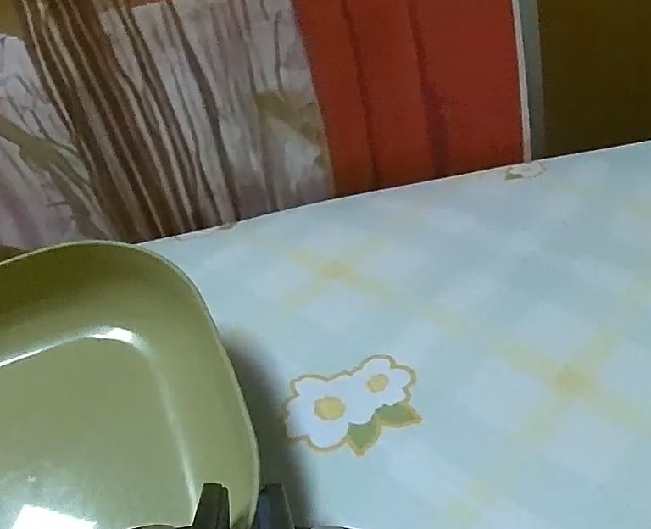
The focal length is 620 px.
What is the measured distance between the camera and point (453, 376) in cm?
20.4

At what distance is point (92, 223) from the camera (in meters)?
0.38

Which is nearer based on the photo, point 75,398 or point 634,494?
point 634,494

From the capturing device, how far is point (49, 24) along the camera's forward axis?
0.29 m

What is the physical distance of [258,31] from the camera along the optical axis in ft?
0.96

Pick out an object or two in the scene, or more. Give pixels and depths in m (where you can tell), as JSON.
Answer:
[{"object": "printed plant-and-window curtain", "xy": [102, 17]}, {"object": "floral checked tablecloth", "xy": [569, 356], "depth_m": 0.199}]

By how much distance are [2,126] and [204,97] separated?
12.5cm

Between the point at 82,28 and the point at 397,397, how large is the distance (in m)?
0.24

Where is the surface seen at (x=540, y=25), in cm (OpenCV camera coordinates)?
(10.9, -12.1, 28.8)

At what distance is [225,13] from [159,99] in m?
0.06

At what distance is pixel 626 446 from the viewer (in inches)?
6.60

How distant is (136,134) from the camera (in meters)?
0.34

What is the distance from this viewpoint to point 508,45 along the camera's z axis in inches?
11.61

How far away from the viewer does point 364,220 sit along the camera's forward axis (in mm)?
290

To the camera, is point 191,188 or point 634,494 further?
point 191,188

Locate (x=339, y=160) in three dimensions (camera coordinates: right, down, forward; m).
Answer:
(0.008, -0.055, 0.332)

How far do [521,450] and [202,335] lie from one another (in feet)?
0.33

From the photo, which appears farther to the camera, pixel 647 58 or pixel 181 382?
pixel 647 58
